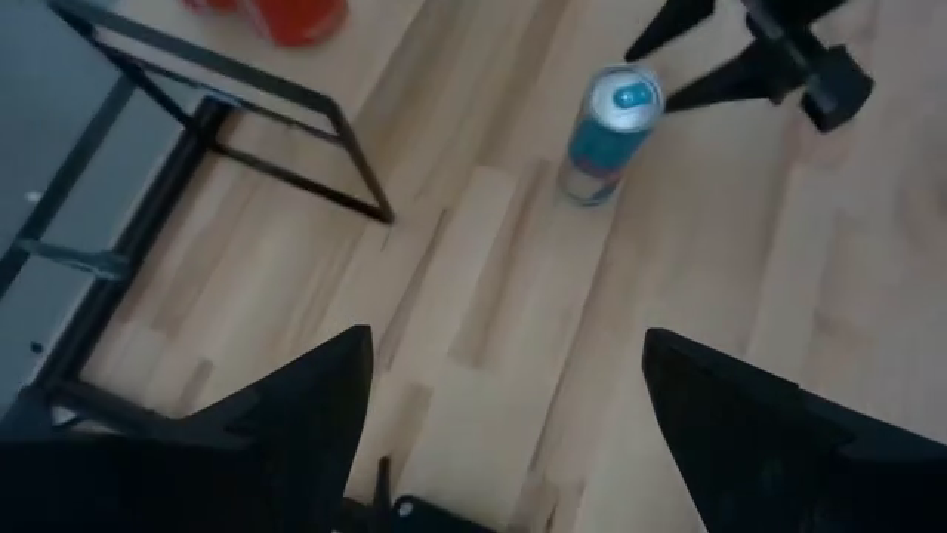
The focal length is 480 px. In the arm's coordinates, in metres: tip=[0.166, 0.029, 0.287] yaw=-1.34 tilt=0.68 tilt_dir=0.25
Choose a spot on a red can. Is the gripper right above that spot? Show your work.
Red can: at (293, 22)
Where the gripper would land: (498, 415)
Offset right in the image ≈ -0.123 m
Offset up in the image ≈ 0.219 m
Image right, in the arm's axes = (cos(yaw), sin(yaw)) = (cos(-1.34), sin(-1.34)) = (0.229, -0.973)
Image up, in the arm's axes = (-sin(yaw), cos(yaw)) = (0.973, 0.229)
Move = offset right × image right + offset up × image up = -0.123 × (0.229, -0.973) + 0.219 × (0.973, 0.229) = (0.185, 0.170) m
New position = tip + move = (0.166, 0.029) + (0.185, 0.170) = (0.351, 0.199) m
Length of the move = √(0.185² + 0.170²) = 0.251 m
Lined up (within 0.02 m)? 0.251 ≥ 0.02, so no
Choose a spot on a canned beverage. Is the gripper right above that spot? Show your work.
Canned beverage: at (623, 105)
Where the gripper would land: (498, 415)
Offset right in the image ≈ 0.081 m
Offset up in the image ≈ 0.183 m
Image right, in the arm's axes = (cos(yaw), sin(yaw)) = (cos(-1.34), sin(-1.34)) = (0.229, -0.973)
Image up, in the arm's axes = (-sin(yaw), cos(yaw)) = (0.973, 0.229)
Move = offset right × image right + offset up × image up = 0.081 × (0.229, -0.973) + 0.183 × (0.973, 0.229) = (0.197, -0.037) m
New position = tip + move = (0.166, 0.029) + (0.197, -0.037) = (0.363, -0.008) m
Length of the move = √(0.197² + (-0.037)²) = 0.200 m
Lined up (within 0.02 m)? 0.200 ≥ 0.02, so no
